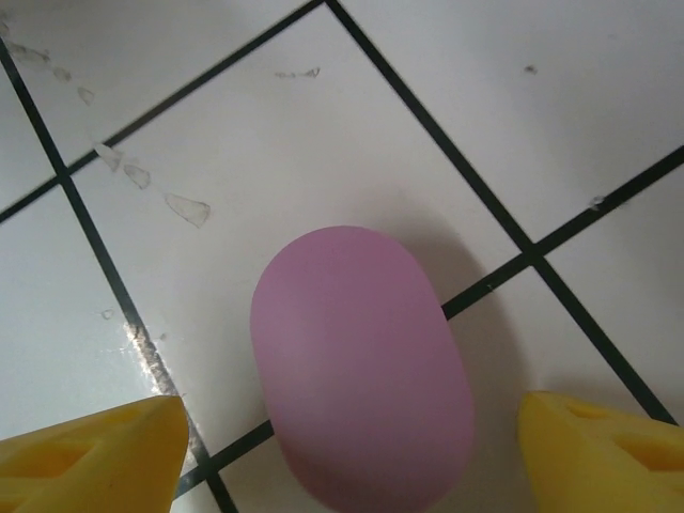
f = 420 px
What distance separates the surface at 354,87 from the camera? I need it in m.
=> 0.123m
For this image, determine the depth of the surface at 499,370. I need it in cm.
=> 10.3cm
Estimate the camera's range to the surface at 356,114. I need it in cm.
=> 12.1cm
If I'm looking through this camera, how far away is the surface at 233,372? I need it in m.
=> 0.112m
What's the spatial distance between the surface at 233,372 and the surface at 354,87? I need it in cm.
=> 8.7cm
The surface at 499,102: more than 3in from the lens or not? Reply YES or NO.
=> YES
